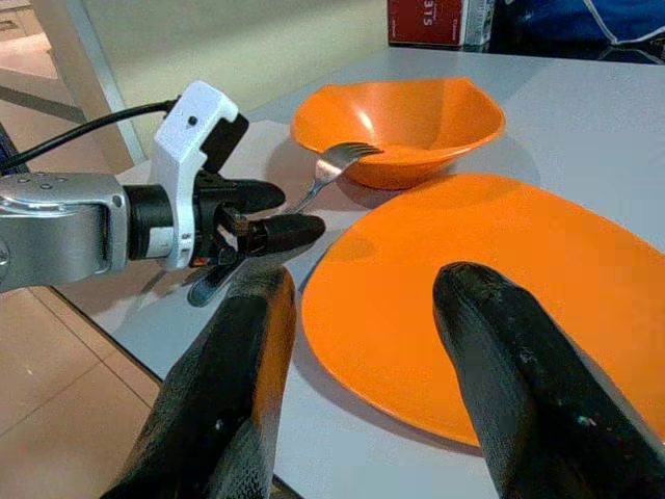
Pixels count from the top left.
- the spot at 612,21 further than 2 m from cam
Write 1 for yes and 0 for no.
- 0
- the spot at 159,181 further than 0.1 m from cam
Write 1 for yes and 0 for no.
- 1
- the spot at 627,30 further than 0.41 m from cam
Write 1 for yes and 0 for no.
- 1
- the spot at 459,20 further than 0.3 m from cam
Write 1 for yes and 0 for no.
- 1
